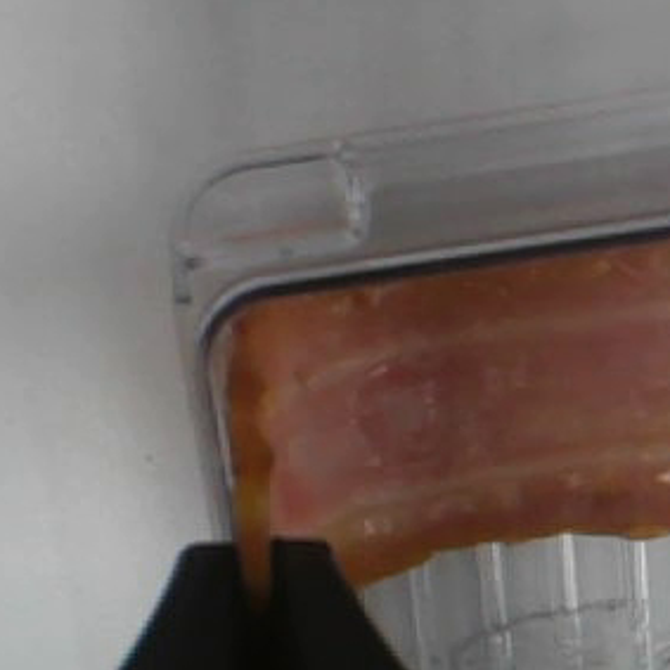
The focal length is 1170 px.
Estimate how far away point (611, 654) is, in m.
0.190
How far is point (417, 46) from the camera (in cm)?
16.4
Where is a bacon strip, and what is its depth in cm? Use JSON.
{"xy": [607, 389], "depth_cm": 17.4}
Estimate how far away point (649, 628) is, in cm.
19.0
